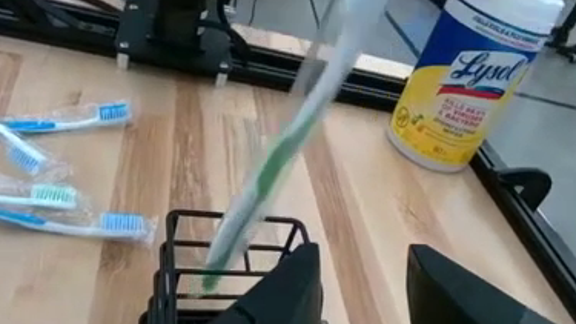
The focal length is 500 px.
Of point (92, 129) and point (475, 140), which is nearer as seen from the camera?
point (92, 129)

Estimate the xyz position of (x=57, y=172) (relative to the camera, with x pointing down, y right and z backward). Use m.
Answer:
(0.009, -0.179, -0.398)

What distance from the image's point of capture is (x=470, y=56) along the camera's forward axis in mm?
495

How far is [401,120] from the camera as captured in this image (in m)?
0.58

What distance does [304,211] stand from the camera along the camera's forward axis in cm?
44.7

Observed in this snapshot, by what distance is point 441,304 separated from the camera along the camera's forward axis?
79 mm

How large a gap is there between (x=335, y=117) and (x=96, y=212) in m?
0.32

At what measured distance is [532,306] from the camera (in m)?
0.43

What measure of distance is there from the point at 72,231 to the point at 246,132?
8.52 inches

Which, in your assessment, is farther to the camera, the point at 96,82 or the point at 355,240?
the point at 96,82

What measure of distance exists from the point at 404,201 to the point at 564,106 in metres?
3.95

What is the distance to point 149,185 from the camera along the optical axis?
416 mm

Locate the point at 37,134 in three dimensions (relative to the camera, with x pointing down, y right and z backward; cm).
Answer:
(-2.3, -20.9, -42.8)

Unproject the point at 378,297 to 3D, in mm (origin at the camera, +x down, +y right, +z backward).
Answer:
(108, 72, -389)

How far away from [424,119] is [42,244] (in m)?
0.39

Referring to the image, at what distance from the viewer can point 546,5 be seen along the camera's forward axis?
0.47 meters

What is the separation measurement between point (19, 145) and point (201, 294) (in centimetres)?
19.6

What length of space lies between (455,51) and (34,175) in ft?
1.32

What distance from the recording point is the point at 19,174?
0.38 meters

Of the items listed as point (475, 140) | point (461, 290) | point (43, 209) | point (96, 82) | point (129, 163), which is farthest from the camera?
point (475, 140)

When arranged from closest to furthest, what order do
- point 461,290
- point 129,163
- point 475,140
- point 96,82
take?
point 461,290 → point 129,163 → point 96,82 → point 475,140

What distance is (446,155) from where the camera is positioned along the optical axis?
55.8cm

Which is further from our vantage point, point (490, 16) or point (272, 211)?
point (490, 16)
